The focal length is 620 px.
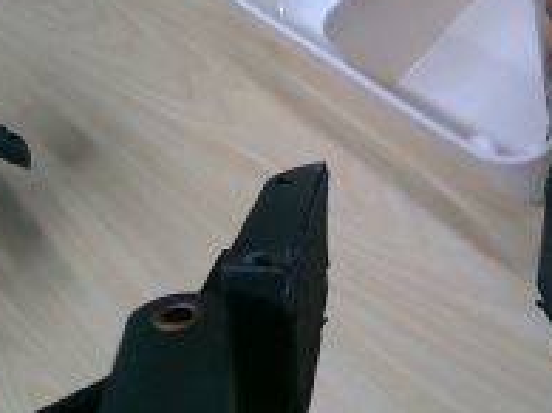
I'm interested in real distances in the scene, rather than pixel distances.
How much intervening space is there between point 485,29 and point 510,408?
17.9cm

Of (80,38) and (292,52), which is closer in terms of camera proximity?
(292,52)

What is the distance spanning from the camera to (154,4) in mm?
441

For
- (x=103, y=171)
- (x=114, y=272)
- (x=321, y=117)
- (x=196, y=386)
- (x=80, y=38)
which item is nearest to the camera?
(x=196, y=386)

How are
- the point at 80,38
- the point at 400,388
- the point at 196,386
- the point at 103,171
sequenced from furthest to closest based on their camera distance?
the point at 80,38
the point at 103,171
the point at 400,388
the point at 196,386

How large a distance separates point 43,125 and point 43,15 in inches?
4.74

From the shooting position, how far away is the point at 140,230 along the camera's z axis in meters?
0.348

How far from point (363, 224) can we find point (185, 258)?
0.097 m

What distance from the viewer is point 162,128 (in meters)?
0.376

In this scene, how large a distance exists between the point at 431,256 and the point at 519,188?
0.049m

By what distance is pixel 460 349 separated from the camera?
234mm

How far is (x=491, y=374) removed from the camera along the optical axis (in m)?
0.224

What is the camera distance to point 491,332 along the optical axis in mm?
230

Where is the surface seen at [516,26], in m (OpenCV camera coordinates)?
(0.117, -0.088, 0.282)

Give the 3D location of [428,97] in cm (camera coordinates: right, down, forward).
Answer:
(7.4, -5.3, 28.9)

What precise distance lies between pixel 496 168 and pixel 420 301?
6.9cm

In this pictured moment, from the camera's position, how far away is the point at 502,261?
239mm

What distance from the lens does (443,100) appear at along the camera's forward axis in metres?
0.285

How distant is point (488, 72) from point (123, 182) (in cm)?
21.4

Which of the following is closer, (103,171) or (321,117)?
(321,117)

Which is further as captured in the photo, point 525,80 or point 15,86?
point 15,86

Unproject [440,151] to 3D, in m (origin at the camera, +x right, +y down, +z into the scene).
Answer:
(0.076, -0.025, 0.276)

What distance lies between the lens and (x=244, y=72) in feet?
1.193
